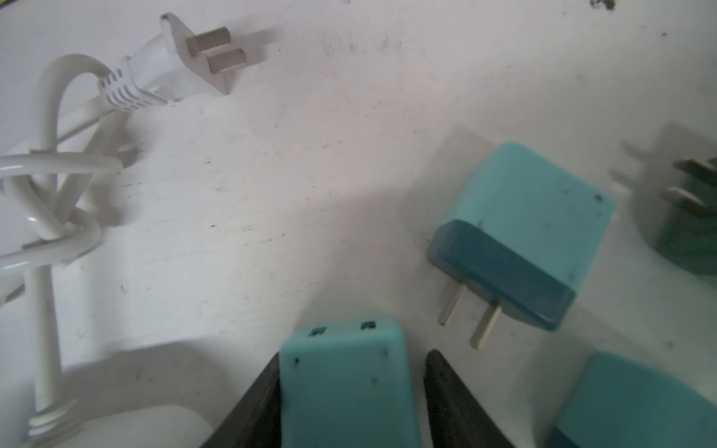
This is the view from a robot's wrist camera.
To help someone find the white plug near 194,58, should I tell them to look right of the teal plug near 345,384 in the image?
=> no
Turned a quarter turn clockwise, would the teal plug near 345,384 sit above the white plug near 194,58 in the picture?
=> no
